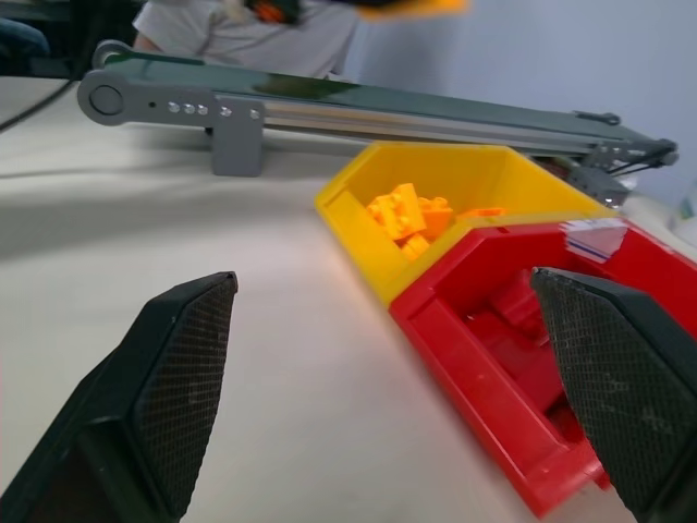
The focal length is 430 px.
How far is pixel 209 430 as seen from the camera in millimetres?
81

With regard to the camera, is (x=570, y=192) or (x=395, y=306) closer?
(x=395, y=306)

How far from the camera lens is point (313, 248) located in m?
0.32

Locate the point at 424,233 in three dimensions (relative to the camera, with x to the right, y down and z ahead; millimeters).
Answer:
(53, -19, 288)

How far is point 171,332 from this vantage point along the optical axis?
69mm

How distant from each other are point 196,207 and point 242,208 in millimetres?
35

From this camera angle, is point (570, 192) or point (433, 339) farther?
point (570, 192)

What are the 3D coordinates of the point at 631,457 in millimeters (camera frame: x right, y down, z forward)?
(46, 31, 69)

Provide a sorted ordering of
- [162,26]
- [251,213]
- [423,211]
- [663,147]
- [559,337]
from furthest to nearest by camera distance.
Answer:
[162,26]
[663,147]
[251,213]
[423,211]
[559,337]

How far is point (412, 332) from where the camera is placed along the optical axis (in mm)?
226

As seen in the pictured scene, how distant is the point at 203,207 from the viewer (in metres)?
0.34

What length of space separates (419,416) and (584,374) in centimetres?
14.5

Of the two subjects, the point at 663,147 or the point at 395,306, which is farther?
the point at 663,147

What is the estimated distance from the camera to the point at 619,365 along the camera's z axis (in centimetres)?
7.2

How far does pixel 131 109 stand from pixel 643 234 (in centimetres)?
37.6

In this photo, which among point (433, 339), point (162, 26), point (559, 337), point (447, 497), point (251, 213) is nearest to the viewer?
point (559, 337)

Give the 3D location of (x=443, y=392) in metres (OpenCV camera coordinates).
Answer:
(0.053, 0.071, 0.232)

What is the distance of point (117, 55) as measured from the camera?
0.38 m

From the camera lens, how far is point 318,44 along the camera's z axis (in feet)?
3.14

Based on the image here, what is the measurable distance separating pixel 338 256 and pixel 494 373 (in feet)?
0.51

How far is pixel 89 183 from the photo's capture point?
13.14 inches

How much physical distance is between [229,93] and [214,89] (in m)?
0.01

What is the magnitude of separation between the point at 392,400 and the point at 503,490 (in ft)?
0.21
